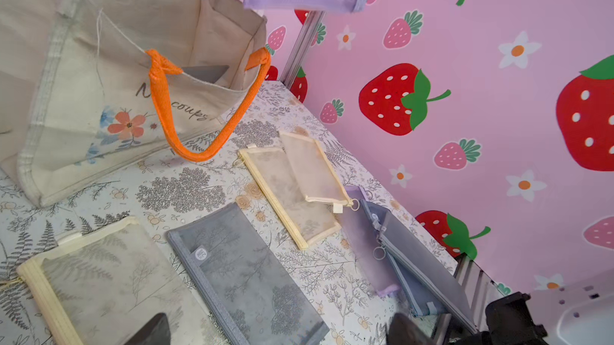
[request] Sliding the canvas bag at (59, 14) straight sideways out of the frame, which way is the longer trip, left or right?
[reply] Right
[request] Viewed upside down, would the purple pouch at (360, 233) look lower in the photo than the grey-lilac pouch at (275, 328)?
[reply] Yes
